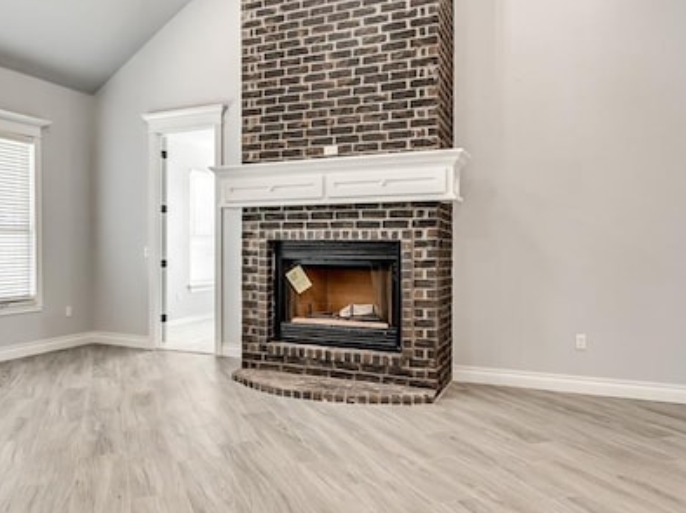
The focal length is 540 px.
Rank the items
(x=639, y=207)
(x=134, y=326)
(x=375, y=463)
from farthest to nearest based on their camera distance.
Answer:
(x=134, y=326)
(x=639, y=207)
(x=375, y=463)

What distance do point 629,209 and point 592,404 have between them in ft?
4.51

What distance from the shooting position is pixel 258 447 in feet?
9.32

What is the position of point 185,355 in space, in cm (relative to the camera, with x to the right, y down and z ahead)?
(-155, 97, 520)

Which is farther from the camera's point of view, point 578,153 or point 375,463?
point 578,153

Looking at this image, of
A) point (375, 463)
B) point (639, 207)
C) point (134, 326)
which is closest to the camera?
point (375, 463)

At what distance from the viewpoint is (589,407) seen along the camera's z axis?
3633mm

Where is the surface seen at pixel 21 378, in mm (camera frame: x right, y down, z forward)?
(-2626, 993, 4258)

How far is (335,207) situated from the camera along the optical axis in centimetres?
411

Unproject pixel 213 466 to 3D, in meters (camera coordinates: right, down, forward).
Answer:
(-0.63, 1.02, 2.57)

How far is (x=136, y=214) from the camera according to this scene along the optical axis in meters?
5.61

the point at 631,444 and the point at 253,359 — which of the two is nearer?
the point at 631,444

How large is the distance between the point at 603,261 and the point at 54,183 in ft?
16.9

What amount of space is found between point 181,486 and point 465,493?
1.24 m

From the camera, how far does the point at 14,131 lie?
502 cm

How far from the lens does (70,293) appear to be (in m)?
5.61

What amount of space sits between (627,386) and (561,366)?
436 millimetres

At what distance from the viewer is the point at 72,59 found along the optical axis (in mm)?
5241

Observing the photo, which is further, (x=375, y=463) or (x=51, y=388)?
(x=51, y=388)

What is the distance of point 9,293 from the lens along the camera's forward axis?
5.03m

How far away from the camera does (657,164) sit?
12.4 feet

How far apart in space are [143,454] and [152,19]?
436 cm

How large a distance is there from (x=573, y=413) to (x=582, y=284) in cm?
97
